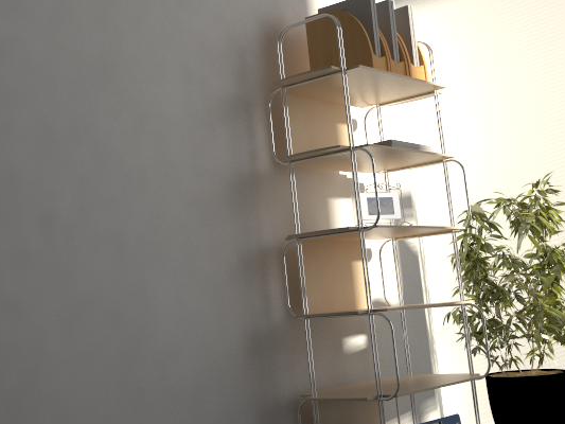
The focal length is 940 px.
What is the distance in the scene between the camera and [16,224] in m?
2.32

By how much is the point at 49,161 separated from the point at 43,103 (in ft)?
0.52

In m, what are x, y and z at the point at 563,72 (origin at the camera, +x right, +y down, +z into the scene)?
(1.33, -0.67, 4.61)

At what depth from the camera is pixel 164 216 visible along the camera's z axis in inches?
108

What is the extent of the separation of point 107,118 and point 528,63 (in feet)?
8.76

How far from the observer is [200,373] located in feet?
9.13

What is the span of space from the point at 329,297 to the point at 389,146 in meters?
0.58

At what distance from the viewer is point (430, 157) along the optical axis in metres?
3.27

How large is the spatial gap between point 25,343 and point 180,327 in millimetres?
555

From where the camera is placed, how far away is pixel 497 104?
4.65 meters

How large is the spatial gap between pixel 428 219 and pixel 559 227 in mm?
591

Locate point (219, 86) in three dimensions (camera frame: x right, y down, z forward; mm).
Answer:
(-202, -407, 3027)

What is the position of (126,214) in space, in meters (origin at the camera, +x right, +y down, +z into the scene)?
(-0.44, 0.01, 2.63)

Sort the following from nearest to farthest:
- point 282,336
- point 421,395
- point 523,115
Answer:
point 282,336, point 421,395, point 523,115

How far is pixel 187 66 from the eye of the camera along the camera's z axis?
2913 mm

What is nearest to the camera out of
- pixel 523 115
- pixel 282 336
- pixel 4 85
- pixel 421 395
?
pixel 4 85

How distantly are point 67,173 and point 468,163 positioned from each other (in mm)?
2638

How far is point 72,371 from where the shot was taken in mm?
2404

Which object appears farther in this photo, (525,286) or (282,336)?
(525,286)

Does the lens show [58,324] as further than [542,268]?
No

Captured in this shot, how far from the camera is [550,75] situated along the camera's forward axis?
15.2ft

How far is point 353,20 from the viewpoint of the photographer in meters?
3.12
